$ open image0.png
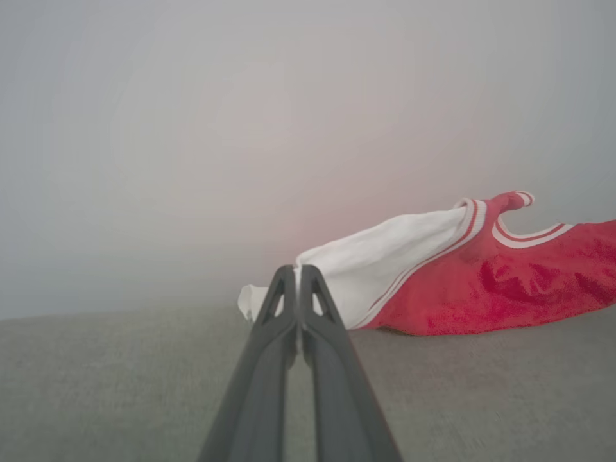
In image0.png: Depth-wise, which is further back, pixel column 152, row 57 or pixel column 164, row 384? Pixel column 152, row 57.
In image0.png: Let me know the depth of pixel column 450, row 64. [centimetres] 28.2cm.
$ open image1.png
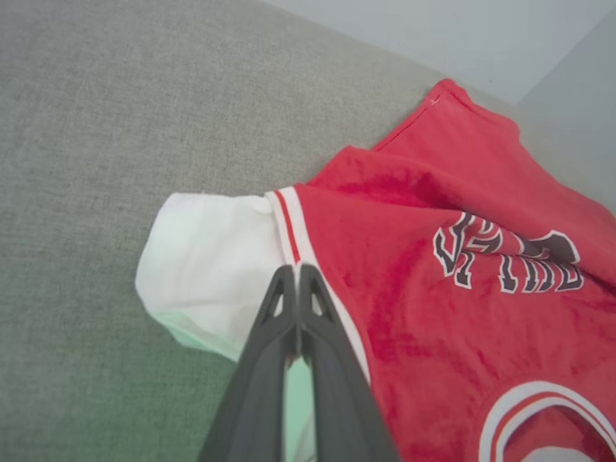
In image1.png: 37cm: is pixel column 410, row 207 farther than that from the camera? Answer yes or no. No.
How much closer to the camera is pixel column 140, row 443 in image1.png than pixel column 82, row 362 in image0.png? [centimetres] 9.3cm.
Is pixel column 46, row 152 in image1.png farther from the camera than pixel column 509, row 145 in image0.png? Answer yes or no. No.
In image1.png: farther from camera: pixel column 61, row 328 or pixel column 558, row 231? Pixel column 558, row 231.
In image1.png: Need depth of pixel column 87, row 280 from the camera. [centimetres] 12.6cm.
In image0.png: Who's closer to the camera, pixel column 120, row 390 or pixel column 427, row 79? Pixel column 120, row 390.
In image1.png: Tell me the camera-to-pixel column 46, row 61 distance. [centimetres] 16.3cm.
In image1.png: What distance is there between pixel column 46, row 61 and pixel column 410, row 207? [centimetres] 21.6cm.
